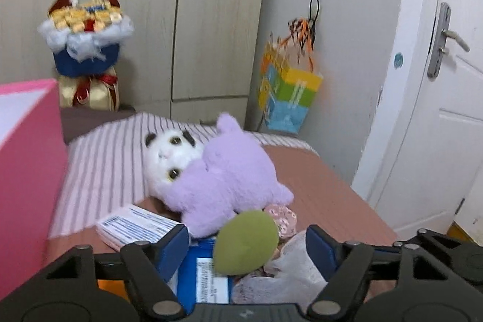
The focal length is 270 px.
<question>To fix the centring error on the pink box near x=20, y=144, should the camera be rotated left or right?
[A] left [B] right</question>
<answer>[A]</answer>
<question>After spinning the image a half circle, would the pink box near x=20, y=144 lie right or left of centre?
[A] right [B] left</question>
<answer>[A]</answer>
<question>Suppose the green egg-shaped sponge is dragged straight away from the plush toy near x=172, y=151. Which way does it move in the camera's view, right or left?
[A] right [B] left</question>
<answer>[A]</answer>
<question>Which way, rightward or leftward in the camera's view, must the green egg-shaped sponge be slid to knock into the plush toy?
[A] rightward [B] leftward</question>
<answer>[B]</answer>
